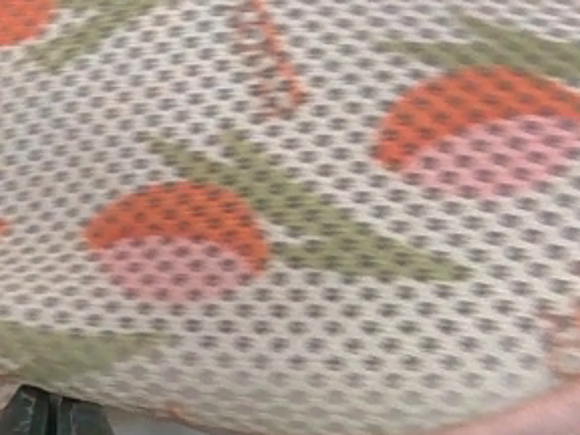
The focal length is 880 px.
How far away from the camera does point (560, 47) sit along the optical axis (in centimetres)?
14.3

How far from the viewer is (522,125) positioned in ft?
0.451

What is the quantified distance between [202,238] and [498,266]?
0.041 meters

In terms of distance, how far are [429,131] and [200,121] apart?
0.034 m

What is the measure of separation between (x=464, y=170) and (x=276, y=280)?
0.031m

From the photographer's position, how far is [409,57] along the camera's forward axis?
0.466ft

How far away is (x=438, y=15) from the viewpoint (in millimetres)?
146

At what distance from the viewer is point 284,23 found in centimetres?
14.5

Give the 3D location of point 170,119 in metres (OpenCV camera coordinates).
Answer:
(-0.019, -0.015, 0.139)

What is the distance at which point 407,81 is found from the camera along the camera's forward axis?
14.0 centimetres

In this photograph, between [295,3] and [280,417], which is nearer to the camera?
[280,417]

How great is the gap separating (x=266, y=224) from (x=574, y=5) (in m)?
0.058

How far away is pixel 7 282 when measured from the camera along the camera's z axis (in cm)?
13.2

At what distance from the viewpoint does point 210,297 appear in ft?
0.424

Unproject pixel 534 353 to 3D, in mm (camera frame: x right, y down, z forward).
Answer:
(32, 18, 124)

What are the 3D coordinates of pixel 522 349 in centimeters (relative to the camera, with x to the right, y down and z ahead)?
(3.0, 1.8, 12.5)

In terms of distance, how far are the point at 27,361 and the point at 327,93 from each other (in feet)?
0.202

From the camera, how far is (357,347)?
0.126 metres
